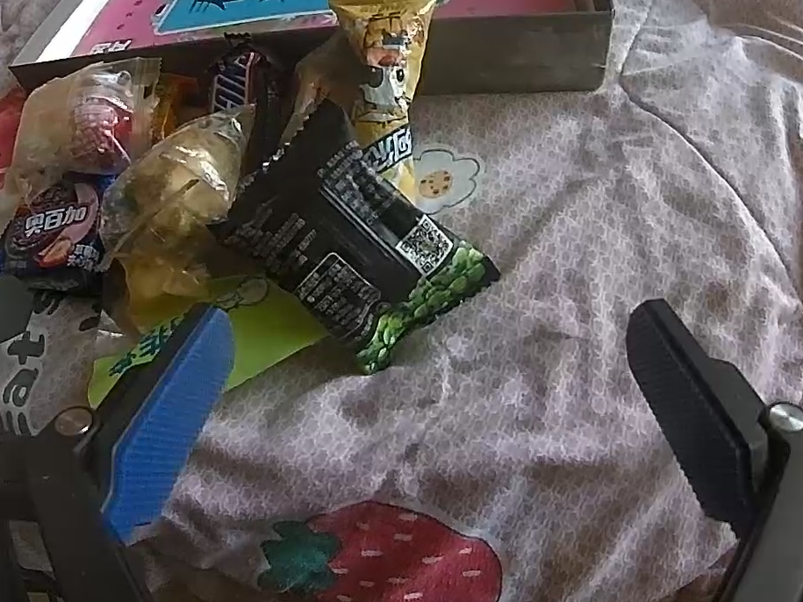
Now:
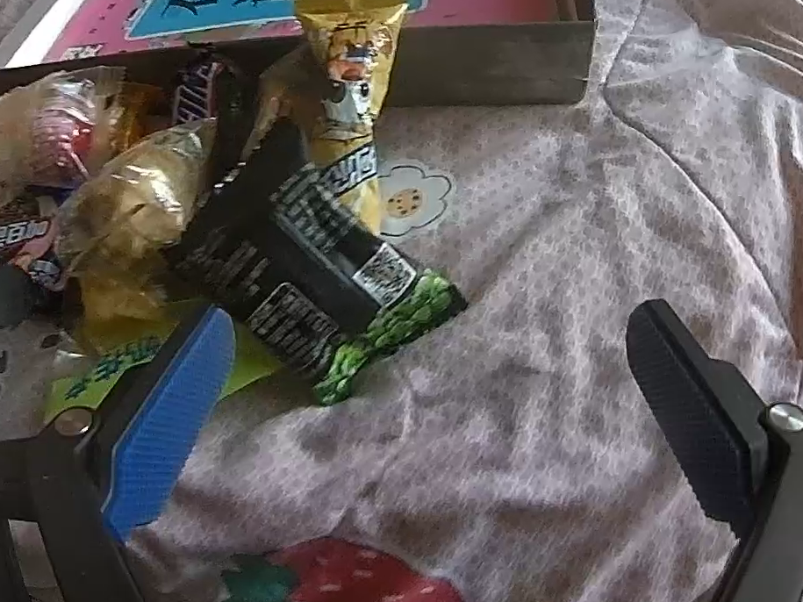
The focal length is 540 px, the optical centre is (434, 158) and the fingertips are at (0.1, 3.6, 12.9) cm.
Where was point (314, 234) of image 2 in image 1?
[359, 207]
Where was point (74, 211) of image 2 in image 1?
[121, 192]
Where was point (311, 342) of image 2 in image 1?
[357, 310]
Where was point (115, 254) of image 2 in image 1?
[163, 232]
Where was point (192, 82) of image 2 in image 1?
[230, 71]
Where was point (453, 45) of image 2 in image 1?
[477, 35]
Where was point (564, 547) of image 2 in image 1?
[595, 505]
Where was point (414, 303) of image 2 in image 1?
[451, 273]
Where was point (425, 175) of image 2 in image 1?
[454, 158]
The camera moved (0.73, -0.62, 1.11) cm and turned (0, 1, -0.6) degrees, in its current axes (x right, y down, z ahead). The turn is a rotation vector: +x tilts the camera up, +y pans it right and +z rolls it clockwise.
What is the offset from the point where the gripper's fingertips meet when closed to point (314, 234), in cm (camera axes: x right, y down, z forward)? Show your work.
Same point in image 1: (359, 207)
Lens distortion: small
Corrected for the turn = (359, 207) rotated by (0, -1, 0.6) degrees = (349, 206)
Parallax in x = 349 - 314 = 35 px
Pixels from centre = 349 - 434 = -85 px
Depth = (focal length · move right - pixels from centre · move ahead) / parallax = (540 · 0.73 - (-85) · 1.11) / 35 = (394.2 - (-94.35)) / 35 = 488.55 / 35 = 14.0 cm
Right of the camera = (x - centre x) · depth / focal length = (314 - 434) · 14.0 / 540 = -3.1 cm
Down from the camera = (y - centre y) · depth / focal length = (234 - 158) · 14.0 / 540 = 2.0 cm
From the fingertips = (right, down, depth) - fingertips = (-3.1, 2.0, 14.0) - (0.1, 3.6, 12.9) = (-3.2, -1.6, 1.1) cm
Is that point where the fingertips would close? maybe
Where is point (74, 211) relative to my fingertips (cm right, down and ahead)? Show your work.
Same point in image 1: (121, 192)
Lens distortion: too large to triangulate
Estimated depth ≈ 13.6 cm
Right of the camera ≈ -10.9 cm
Down from the camera ≈ 1.6 cm
From the fingertips = (right, down, depth) - fingertips = (-10.9, 1.6, 13.6) - (0.1, 3.6, 12.9) = (-11.0, -2.0, 0.7) cm
Is that point where the fingertips would close? no
